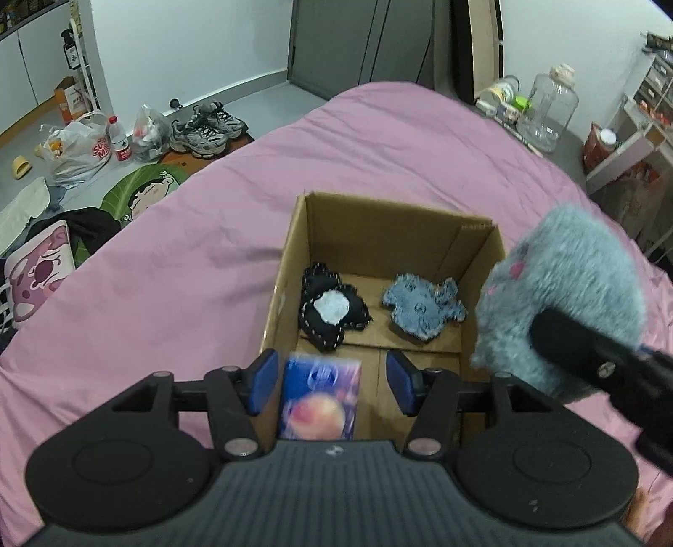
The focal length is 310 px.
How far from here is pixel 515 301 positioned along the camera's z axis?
0.360 feet

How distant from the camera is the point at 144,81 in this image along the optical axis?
2.782 feet

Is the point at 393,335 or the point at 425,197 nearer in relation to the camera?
the point at 393,335

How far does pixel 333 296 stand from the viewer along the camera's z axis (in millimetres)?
254

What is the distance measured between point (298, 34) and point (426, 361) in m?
1.593

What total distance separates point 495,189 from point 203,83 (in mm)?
1263

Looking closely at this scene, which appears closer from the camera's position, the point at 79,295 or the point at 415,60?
the point at 79,295

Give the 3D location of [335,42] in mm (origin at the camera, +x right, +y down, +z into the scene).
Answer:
(11, -1061, 1103)

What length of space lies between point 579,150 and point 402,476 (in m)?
1.018

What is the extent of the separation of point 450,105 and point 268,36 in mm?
1138

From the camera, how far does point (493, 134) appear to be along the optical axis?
0.475 meters

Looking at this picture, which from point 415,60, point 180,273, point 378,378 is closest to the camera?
point 378,378

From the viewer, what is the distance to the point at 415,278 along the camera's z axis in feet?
0.903

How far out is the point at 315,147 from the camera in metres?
0.391

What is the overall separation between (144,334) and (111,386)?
5.9cm

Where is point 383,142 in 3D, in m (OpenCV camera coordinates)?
(0.072, -0.199, 0.416)

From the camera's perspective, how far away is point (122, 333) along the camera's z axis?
238 mm

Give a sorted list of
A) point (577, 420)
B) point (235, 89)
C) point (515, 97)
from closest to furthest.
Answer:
point (577, 420)
point (515, 97)
point (235, 89)

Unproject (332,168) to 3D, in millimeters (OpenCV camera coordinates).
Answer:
(-1, -140, 373)

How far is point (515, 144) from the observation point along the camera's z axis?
0.470 meters

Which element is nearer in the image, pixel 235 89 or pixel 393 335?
pixel 393 335

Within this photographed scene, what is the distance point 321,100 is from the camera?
4.403 feet

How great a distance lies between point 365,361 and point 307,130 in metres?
0.328
